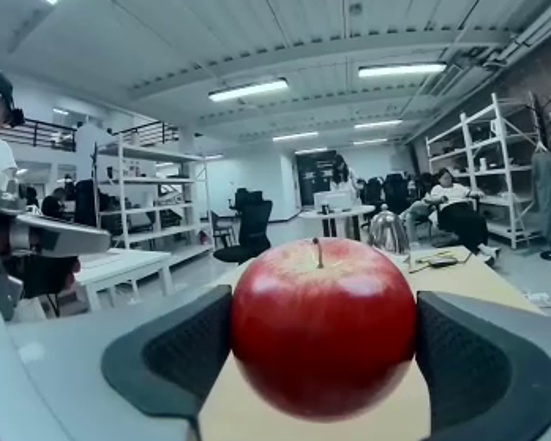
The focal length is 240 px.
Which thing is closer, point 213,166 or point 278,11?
point 278,11

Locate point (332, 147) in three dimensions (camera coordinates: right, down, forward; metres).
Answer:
(1.325, -1.714, 5.327)

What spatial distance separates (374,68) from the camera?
2.38 m

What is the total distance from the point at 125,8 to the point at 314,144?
173.91 inches

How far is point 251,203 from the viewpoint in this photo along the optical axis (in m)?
2.98

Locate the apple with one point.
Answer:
(324,324)

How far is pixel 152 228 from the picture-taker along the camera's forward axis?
414.2 centimetres

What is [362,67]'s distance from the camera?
7.996 ft

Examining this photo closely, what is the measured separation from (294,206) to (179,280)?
3313 mm

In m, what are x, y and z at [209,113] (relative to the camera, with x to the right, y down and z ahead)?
(-1.458, -2.188, 4.682)

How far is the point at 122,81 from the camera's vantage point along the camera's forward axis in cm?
292.8

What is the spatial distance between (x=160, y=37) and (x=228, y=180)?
381.8cm

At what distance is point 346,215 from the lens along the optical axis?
2.53 metres

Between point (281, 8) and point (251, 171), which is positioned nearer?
point (281, 8)

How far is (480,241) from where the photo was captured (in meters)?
2.16

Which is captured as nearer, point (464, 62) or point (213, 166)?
point (464, 62)

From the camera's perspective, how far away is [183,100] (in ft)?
12.77

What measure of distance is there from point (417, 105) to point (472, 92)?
4.233 feet
